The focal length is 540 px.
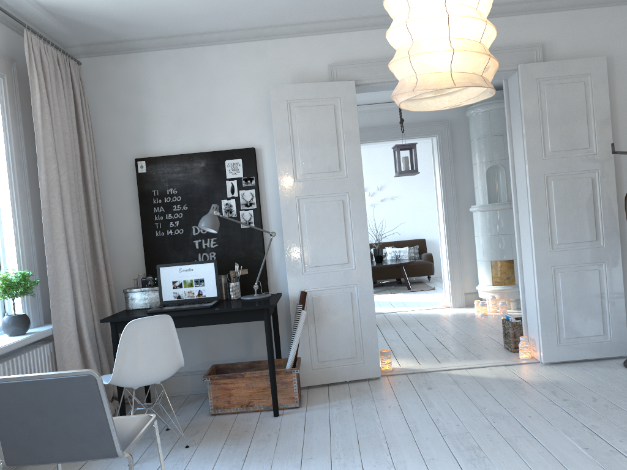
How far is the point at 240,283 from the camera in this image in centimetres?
429

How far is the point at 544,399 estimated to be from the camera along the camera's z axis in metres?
3.50

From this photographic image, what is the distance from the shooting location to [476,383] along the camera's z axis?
156 inches

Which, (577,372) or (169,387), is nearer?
(577,372)

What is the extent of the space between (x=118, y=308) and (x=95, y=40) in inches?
82.2

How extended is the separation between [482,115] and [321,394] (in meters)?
4.39

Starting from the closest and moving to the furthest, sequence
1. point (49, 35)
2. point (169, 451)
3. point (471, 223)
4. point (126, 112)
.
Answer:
1. point (169, 451)
2. point (49, 35)
3. point (126, 112)
4. point (471, 223)

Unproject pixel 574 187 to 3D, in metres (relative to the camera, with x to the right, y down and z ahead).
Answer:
(2.02, -0.44, 4.20)

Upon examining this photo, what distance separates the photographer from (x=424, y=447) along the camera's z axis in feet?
9.62

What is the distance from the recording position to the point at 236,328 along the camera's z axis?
4.36 m

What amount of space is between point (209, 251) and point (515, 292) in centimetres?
413

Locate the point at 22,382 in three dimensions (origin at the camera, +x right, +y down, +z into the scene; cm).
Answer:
(-105, 50, 195)

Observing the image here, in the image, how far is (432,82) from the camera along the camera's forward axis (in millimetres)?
1584

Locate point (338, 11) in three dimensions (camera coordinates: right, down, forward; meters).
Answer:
(0.19, -1.73, 4.03)

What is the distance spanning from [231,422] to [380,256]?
6.68m

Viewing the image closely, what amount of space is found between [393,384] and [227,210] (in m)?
1.85

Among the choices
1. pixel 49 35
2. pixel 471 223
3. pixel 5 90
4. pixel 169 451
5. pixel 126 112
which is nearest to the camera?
pixel 169 451

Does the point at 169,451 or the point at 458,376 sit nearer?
the point at 169,451

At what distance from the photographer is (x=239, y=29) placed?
4.18 meters

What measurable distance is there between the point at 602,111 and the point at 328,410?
10.0ft

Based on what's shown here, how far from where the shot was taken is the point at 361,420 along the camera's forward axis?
11.2 feet

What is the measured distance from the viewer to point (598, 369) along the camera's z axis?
13.2 feet

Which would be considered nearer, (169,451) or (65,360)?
(169,451)
